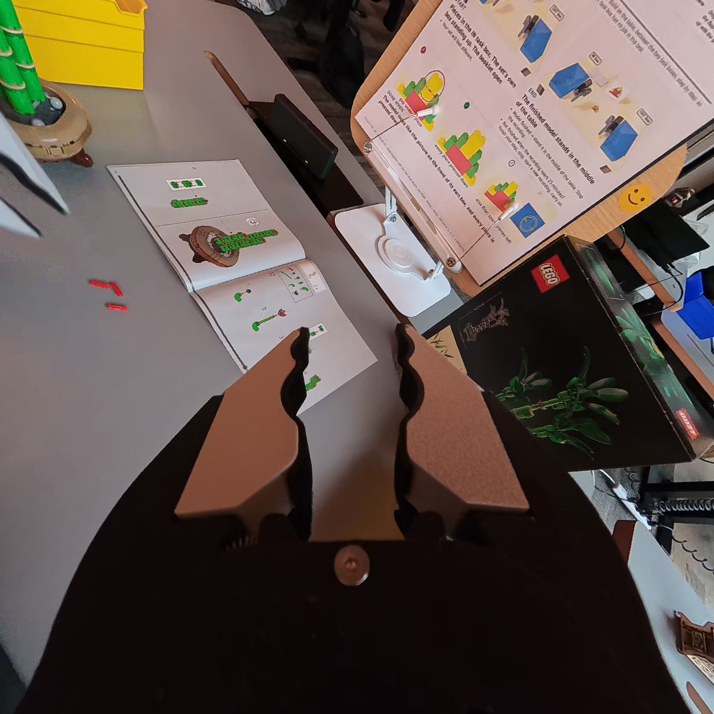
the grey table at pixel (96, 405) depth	11 inches
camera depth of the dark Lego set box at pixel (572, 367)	10 inches
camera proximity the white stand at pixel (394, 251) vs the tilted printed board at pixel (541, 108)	The tilted printed board
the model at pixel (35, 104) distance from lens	12 inches
